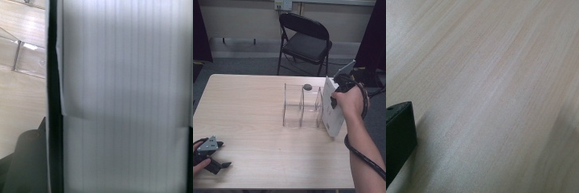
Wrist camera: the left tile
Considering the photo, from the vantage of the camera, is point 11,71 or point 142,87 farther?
point 11,71

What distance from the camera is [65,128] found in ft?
0.198

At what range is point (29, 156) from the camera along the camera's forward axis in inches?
2.58

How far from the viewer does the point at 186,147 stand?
0.202ft

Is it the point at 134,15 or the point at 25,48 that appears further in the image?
the point at 25,48

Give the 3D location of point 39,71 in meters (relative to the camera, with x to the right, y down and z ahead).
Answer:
(-0.089, -0.038, 0.266)

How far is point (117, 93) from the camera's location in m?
0.058

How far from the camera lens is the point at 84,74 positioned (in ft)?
0.189

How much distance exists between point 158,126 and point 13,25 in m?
0.269

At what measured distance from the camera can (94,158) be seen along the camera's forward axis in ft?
0.201

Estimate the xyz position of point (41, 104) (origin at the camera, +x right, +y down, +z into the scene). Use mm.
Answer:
(-87, 13, 273)

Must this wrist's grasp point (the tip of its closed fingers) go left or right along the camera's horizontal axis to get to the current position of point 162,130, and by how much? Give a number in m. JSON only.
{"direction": "right", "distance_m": 0.018}

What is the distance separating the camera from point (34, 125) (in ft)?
0.907

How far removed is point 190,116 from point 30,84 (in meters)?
0.249

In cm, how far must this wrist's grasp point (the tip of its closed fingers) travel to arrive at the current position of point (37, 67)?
18.6

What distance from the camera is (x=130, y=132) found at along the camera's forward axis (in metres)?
0.060

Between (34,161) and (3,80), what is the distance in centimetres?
24.1

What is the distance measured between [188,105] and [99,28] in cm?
3.9

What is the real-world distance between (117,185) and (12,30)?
10.58 inches

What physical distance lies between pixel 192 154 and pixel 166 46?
3.8 centimetres

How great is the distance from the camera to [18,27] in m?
0.256

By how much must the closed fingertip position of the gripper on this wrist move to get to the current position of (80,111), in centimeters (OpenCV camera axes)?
(-1.0, -0.1, -5.4)

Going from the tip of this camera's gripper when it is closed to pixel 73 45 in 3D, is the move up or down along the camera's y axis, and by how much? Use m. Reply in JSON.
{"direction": "up", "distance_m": 0.023}

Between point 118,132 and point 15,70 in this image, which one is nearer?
point 118,132

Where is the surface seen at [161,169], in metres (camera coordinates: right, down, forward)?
(0.023, 0.026, 0.062)
